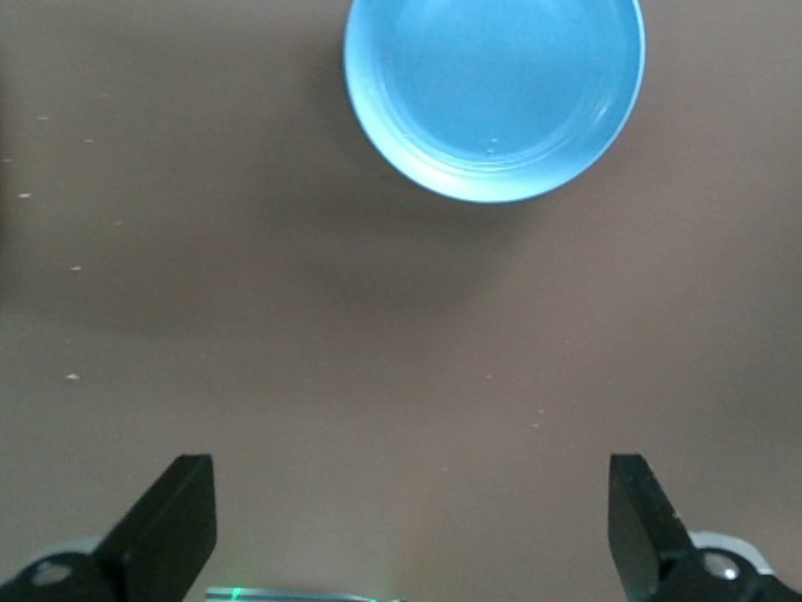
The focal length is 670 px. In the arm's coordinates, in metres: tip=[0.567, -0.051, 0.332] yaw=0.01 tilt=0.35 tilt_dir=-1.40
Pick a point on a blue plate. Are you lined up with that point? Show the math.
Blue plate: pixel (495, 38)
Where the gripper would land: (412, 106)
Error right in the image ≈ 0.057 m
Error up in the image ≈ 0.043 m
Image right, in the arm's axes = (cos(yaw), sin(yaw)) = (cos(0.01), sin(0.01)) = (1.000, 0.010)
Image up, in the arm's axes = (-sin(yaw), cos(yaw)) = (-0.010, 1.000)
Move = error right × image right + error up × image up = 0.057 × (1.000, 0.010) + 0.043 × (-0.010, 1.000) = (0.057, 0.044) m
Target = tip + move = (0.567, -0.051) + (0.057, 0.044) = (0.624, -0.007) m
Length of the move = √(0.057² + 0.044²) = 0.072 m
Lined up (within 0.02 m)? 0.072 ≥ 0.02, so no
